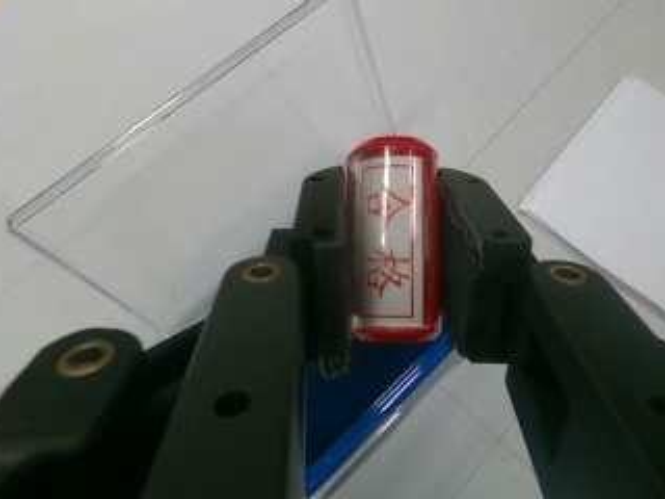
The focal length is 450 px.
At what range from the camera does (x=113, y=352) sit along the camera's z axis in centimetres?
6.4

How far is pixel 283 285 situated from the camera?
0.252 feet

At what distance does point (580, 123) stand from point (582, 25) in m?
0.069

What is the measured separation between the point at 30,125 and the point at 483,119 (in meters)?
0.253

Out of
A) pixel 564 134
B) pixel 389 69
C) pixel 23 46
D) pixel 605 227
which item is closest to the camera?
pixel 605 227

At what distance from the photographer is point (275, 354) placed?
6.2 centimetres

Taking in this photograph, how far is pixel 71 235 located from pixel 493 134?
0.225 meters

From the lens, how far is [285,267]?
82 mm

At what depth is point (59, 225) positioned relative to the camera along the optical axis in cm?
24.0

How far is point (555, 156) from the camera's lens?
0.227 metres

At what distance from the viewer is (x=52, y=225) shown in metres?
0.240

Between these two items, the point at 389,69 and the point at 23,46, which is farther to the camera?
the point at 23,46

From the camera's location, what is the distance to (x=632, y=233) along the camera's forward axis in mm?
206

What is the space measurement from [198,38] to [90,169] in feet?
0.532

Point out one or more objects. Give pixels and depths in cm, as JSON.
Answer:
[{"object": "red stamp", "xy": [393, 244], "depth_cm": 10.1}]

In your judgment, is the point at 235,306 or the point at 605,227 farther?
the point at 605,227

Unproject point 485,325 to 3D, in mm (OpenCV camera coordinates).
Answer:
(30, 15, 86)

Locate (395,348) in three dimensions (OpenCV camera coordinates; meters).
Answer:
(0.027, 0.042, 0.189)
